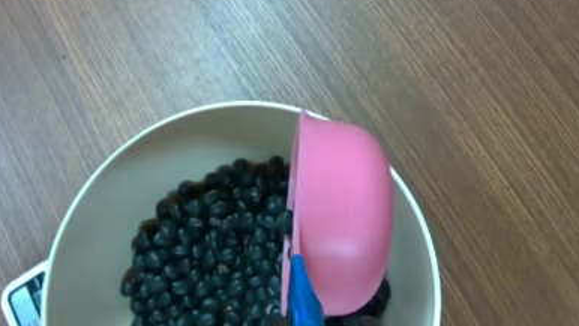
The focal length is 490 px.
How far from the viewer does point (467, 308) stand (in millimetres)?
288

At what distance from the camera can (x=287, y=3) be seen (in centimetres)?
35.0

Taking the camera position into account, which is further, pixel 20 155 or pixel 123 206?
pixel 20 155

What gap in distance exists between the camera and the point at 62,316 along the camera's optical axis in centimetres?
21.8

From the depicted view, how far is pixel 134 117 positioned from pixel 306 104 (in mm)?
118

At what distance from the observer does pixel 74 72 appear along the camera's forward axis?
1.159ft

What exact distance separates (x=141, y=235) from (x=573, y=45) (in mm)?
304

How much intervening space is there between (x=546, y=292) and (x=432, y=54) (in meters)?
0.170

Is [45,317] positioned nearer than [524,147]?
Yes

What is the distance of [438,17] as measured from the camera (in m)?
0.336

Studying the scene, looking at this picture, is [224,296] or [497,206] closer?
[224,296]

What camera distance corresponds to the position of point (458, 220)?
30.1cm

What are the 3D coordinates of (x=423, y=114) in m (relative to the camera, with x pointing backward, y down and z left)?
(-0.320, -0.032, -0.090)

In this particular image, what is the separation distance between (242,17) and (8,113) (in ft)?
0.576

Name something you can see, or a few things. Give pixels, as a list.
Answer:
- pink scoop (344, 208)

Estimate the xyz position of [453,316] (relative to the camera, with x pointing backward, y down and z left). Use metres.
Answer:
(-0.288, 0.093, -0.100)

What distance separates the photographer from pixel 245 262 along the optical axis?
0.848 ft

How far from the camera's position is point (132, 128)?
1.111ft
